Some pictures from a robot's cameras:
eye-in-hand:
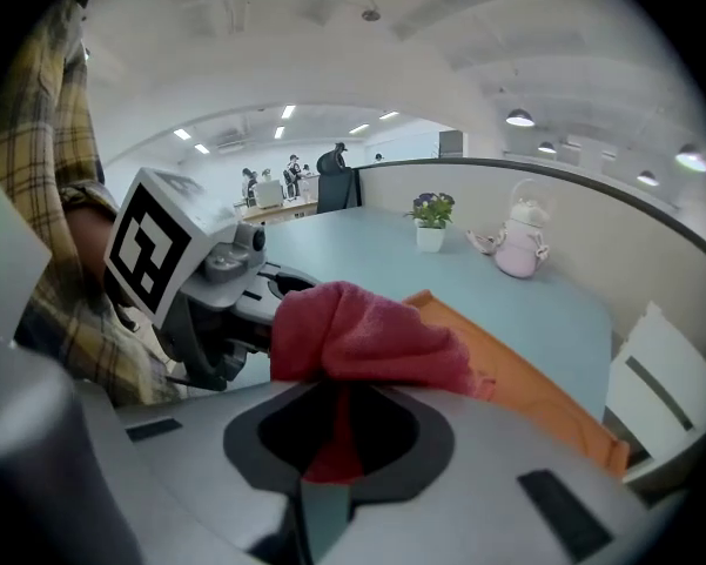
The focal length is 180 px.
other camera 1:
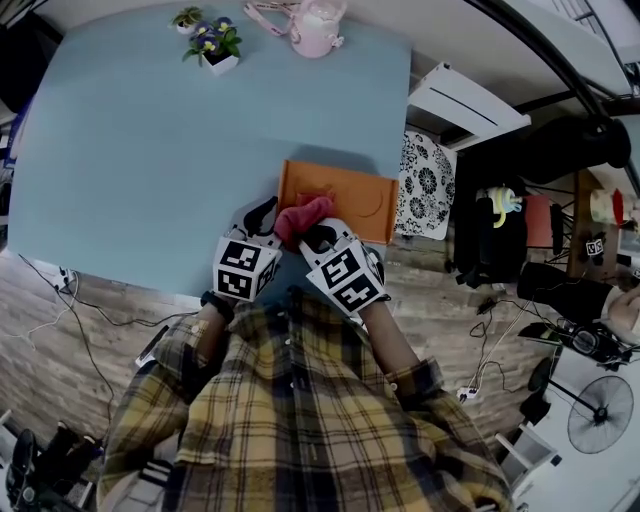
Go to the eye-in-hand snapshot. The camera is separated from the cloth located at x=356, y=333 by 8 cm.
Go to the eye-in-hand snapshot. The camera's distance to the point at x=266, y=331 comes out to 10 cm.
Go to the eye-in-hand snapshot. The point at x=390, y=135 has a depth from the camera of 453 cm.
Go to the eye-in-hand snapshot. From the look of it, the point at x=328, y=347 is 8 cm from the camera.
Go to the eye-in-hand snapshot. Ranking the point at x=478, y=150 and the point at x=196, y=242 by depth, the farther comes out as the point at x=478, y=150.
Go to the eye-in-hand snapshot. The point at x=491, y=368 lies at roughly 11 cm from the camera.
